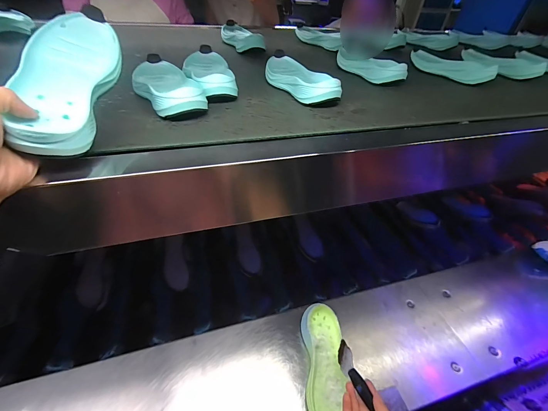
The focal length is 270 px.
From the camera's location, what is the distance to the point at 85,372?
1.668ft

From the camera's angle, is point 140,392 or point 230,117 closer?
point 230,117

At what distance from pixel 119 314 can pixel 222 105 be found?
53.2 cm

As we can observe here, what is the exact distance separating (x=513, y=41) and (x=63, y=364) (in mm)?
1587

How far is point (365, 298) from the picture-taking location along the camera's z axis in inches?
25.94

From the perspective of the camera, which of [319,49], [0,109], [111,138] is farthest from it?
[319,49]

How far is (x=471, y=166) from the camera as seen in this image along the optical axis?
2.868 ft

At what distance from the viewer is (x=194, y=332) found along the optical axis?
621 millimetres

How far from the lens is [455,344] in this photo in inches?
23.33

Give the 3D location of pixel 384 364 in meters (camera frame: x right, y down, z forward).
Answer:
(0.225, 0.324, 0.550)

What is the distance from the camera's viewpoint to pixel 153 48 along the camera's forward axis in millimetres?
633

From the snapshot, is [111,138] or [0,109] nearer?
[0,109]

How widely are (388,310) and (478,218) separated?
0.513 m

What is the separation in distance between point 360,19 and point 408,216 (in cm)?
87.2

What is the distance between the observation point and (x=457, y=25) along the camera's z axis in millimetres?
1462

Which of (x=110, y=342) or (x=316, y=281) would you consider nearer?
(x=110, y=342)

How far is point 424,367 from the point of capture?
555mm

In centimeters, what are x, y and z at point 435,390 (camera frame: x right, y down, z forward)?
(31.0, 35.6, 52.1)

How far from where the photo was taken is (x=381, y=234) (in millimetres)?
901

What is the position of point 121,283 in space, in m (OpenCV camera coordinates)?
(-0.380, 0.195, 0.673)

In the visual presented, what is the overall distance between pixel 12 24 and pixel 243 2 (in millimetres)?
1078

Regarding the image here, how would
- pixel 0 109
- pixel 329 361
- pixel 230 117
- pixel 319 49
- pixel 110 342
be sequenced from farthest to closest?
1. pixel 319 49
2. pixel 110 342
3. pixel 329 361
4. pixel 230 117
5. pixel 0 109

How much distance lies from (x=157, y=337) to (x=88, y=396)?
5.60 inches
